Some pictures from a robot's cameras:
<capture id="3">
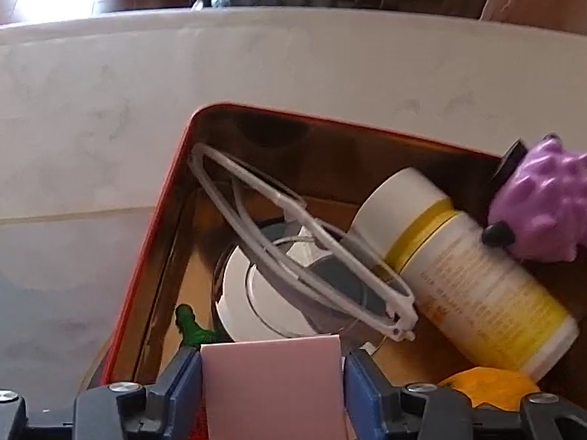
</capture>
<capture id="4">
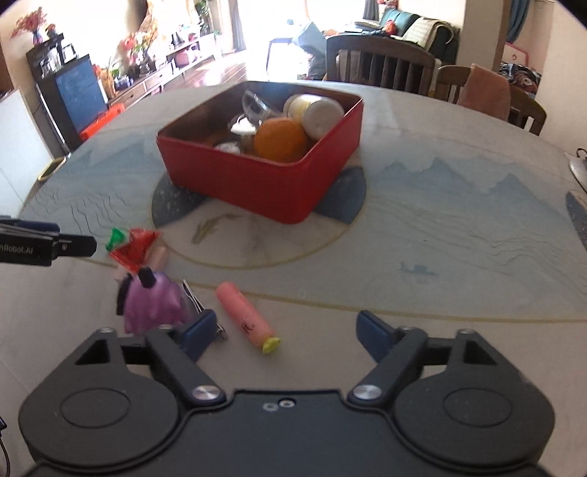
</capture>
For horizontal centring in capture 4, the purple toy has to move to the right.
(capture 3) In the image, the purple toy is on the right.
